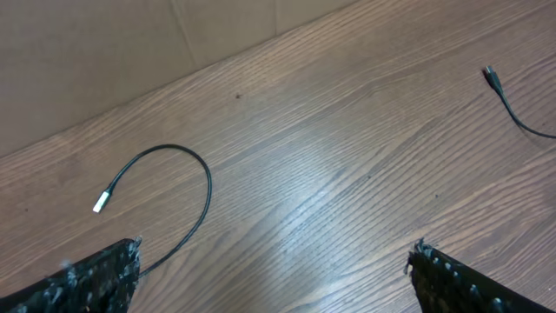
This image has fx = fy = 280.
Suppose you drive the end effector forward by 45 cm. Would you still come up short of the small plug at [105, 196]? Return a boolean. -> False
Which way should I jog the tool to line it up with the small plug at [105, 196], left or right? -> Left, no doubt.
